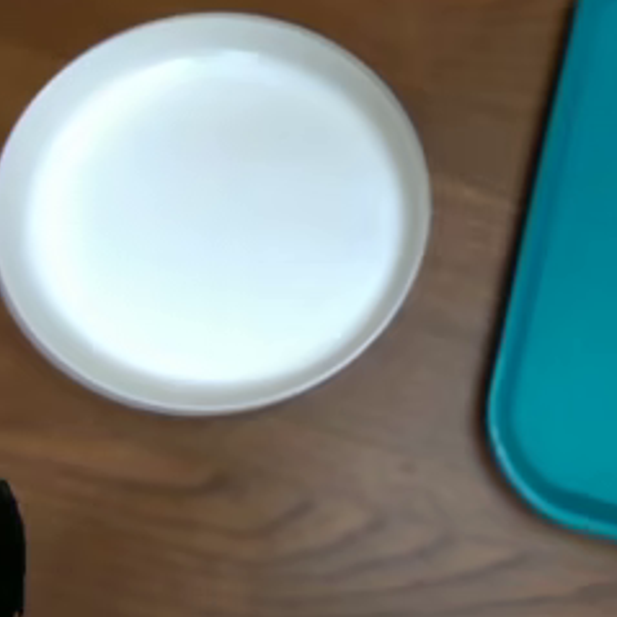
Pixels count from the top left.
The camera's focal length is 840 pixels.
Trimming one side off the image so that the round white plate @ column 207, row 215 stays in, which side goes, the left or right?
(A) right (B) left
A
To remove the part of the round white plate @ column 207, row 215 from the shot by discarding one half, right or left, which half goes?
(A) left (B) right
A
